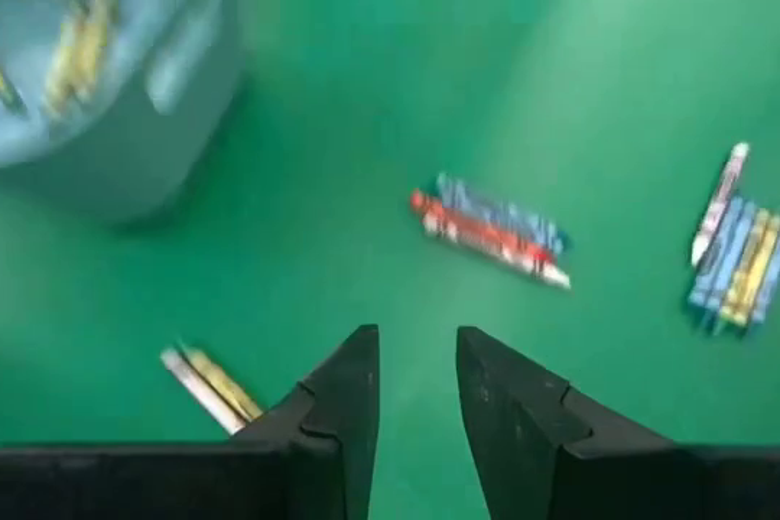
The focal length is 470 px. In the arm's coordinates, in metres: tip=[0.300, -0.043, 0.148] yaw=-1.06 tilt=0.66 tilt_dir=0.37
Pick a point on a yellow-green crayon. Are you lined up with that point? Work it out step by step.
Yellow-green crayon: at (766, 250)
Where the gripper would land if lowered straight down: (367, 383)
Error right in the image ≈ 0.245 m
Error up in the image ≈ 0.079 m
Image right, in the arm's axes = (cos(yaw), sin(yaw)) = (cos(-1.06), sin(-1.06)) = (0.489, -0.872)
Image up, in the arm's axes = (-sin(yaw), cos(yaw)) = (0.872, 0.489)
Move = error right * image right + error up * image up = 0.245 * (0.489, -0.872) + 0.079 * (0.872, 0.489) = (0.189, -0.175) m
New position = tip + move = (0.300, -0.043) + (0.189, -0.175) = (0.489, -0.218) m
Distance to move = sqrt(0.189^2 + (-0.175)^2) = 0.258 m
Lined up (within 0.02 m)? 0.258 >= 0.02, so no
